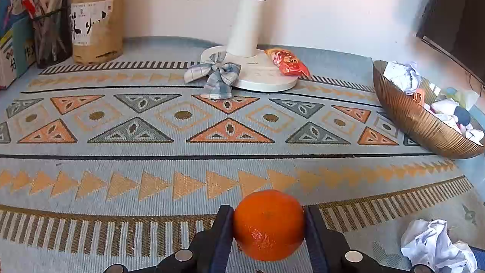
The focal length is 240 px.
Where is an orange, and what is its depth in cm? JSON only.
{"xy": [268, 225], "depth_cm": 10.2}
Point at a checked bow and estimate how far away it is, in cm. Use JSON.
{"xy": [215, 76], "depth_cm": 28.0}
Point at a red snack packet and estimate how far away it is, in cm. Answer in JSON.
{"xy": [289, 66], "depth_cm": 32.9}
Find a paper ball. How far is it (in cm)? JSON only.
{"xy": [438, 249], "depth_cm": 13.4}
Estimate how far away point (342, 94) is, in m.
0.39
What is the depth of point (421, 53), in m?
0.53
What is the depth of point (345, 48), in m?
0.49
